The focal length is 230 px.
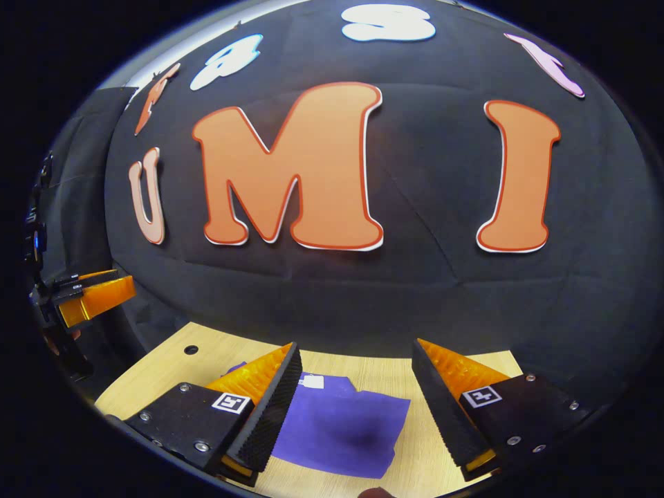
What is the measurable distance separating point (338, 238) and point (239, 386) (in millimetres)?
291

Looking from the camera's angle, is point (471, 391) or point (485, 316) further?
point (485, 316)

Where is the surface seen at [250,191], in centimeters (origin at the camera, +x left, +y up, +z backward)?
(13.8, 10.8, -34.5)

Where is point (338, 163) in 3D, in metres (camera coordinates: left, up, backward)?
(-0.008, 0.138, -0.295)

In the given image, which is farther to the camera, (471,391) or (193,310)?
(193,310)

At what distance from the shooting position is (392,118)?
252 millimetres

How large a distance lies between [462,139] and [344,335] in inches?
19.97

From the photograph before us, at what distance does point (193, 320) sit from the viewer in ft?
2.127

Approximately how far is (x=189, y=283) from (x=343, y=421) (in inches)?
21.87

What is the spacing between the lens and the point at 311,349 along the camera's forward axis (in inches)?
22.13

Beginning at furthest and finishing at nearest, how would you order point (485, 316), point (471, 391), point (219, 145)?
point (485, 316)
point (219, 145)
point (471, 391)

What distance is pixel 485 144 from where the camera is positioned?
0.760 ft

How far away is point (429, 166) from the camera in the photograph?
271 mm

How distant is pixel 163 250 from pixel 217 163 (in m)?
0.360

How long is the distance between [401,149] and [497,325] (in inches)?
18.70

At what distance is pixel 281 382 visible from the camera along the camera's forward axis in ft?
0.317

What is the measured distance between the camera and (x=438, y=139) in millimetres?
250

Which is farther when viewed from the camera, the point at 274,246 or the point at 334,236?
the point at 274,246

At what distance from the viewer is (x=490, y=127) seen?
0.707ft

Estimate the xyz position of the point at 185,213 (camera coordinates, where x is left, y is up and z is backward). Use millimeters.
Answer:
(328, 92, -413)

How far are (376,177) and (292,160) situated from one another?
12.8 centimetres

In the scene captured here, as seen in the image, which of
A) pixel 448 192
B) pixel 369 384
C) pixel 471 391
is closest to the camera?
pixel 471 391

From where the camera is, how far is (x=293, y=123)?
0.282 meters
